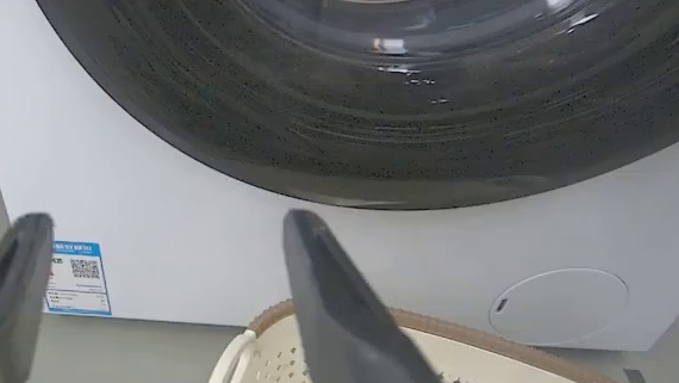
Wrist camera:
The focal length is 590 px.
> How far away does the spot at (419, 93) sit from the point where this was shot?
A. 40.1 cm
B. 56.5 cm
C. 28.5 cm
A. 40.1 cm
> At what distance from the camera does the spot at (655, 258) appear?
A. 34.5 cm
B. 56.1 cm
B. 56.1 cm
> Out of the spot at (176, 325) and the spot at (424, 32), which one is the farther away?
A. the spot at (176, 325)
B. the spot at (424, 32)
A. the spot at (176, 325)
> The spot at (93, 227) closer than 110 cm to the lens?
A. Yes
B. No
A. Yes
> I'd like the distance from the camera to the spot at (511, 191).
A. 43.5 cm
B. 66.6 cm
A. 43.5 cm
